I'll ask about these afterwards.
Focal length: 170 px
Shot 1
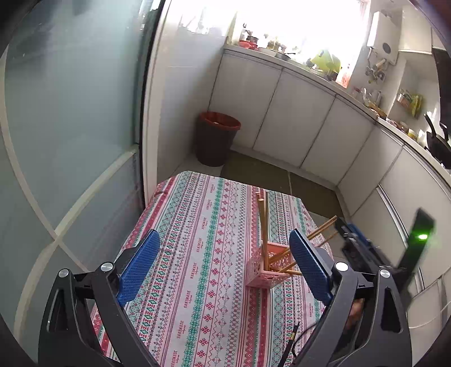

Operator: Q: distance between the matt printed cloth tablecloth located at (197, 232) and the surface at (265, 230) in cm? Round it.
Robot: Best guess: 21 cm.
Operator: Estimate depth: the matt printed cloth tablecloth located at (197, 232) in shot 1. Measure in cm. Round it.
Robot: Its depth is about 44 cm.
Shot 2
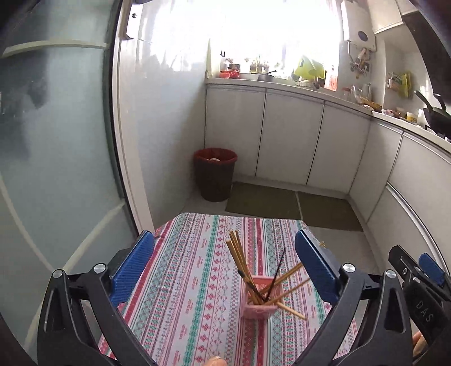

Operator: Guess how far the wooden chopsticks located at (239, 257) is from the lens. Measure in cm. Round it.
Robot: Estimated at 28 cm.
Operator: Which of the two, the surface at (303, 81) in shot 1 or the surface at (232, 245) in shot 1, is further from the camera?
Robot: The surface at (303, 81) in shot 1 sits farther back.
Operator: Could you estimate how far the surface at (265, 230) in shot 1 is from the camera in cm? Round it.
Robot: Depth: 30 cm.
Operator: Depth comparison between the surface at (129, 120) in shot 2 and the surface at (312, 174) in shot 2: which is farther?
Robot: The surface at (312, 174) in shot 2 is further.
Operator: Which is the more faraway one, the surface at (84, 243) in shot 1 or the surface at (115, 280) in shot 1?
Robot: The surface at (84, 243) in shot 1 is farther.
